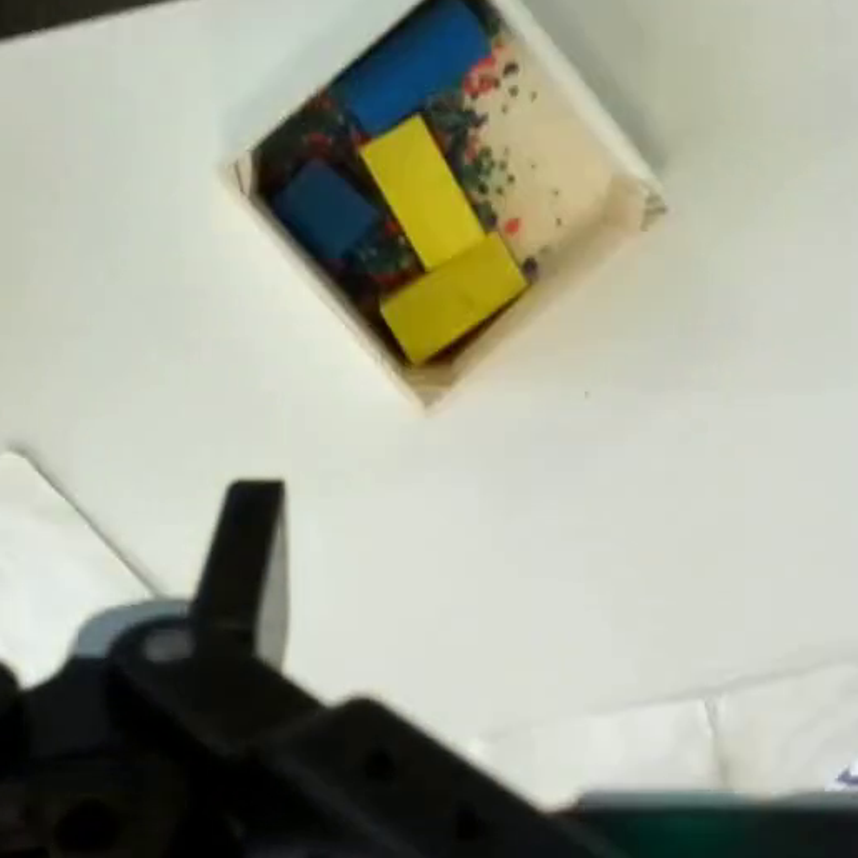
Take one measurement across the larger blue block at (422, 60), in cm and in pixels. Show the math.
True span ~ 6.2 cm
Edge pixels: (352, 115), (477, 18)
Apparent span = sqrt((477 - 352)**2 + (115 - 18)**2) = 158 px
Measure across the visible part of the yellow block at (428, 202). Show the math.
True span ~ 5.7 cm
Edge pixels: (388, 132), (457, 253)
Apparent span = sqrt((457 - 388)**2 + (253 - 132)**2) = 139 px
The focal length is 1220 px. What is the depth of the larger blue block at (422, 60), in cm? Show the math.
Distance = focal length * true span / apparent span = 1220 * 6.2 / 158 = 47.9 cm
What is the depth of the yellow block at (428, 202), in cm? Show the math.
Distance = focal length * true span / apparent span = 1220 * 5.7 / 139 = 50.0 cm
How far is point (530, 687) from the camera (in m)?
0.585
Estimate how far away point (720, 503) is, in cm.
56.1
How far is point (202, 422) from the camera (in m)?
0.550
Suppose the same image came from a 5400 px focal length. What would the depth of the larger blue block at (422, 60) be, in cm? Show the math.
Distance = focal length * true span / apparent span = 5400 * 6.2 / 158 = 211.9 cm
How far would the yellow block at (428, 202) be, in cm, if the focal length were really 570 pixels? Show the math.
Distance = focal length * true span / apparent span = 570 * 5.7 / 139 = 23.4 cm
